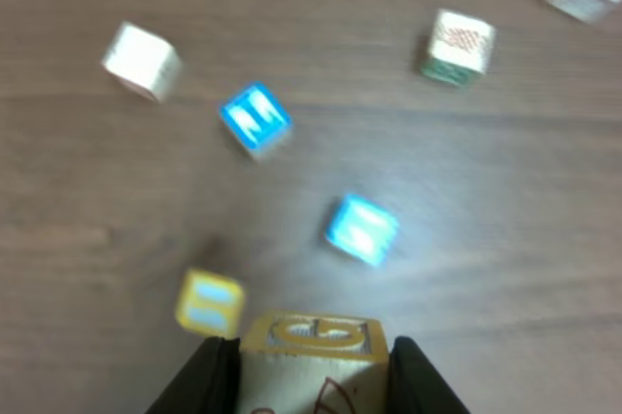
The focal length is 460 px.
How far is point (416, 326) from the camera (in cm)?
28.8
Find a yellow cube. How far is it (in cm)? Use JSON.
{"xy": [212, 298], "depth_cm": 25.8}
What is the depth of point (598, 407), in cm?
28.4
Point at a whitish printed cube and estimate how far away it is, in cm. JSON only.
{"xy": [142, 60], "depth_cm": 27.2}
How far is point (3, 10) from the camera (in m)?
0.308
